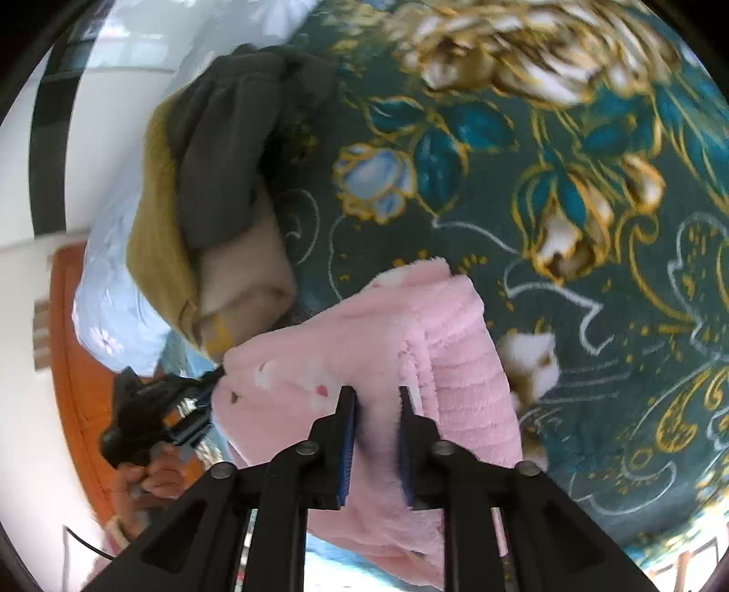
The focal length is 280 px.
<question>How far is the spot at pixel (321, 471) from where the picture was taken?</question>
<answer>approximately 7.5 cm</answer>
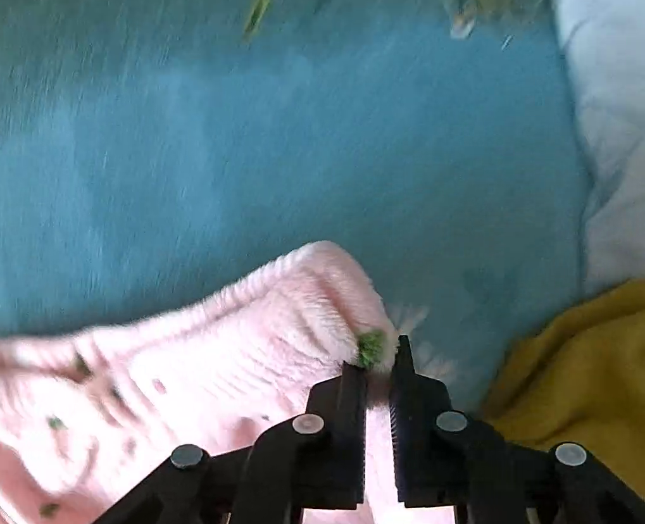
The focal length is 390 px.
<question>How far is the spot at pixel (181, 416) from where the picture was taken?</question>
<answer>approximately 15.2 cm</answer>
